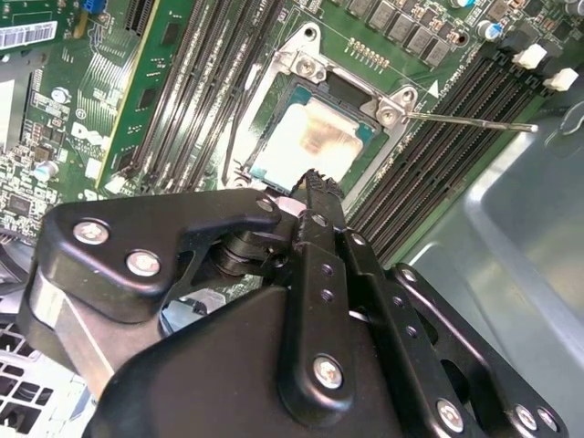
In camera coordinates, the point at [541, 168] has a depth of 17.3 cm.
The point at [224, 146] and the pale silver-beige cpu near [315, 138] are 4.8 cm apart.
The estimated depth of the point at [455, 332] from the camera is 10.1 cm.
The picture puts the pale silver-beige cpu near [315, 138] at a depth of 18.0 cm.
In camera coordinates, the point at [224, 146] has a depth of 18.9 cm.
Given the point at [269, 159] and the point at [83, 222], the farther one from the lens is the point at [269, 159].
In this image, the depth of the point at [403, 409] is roughly 6.8 cm.
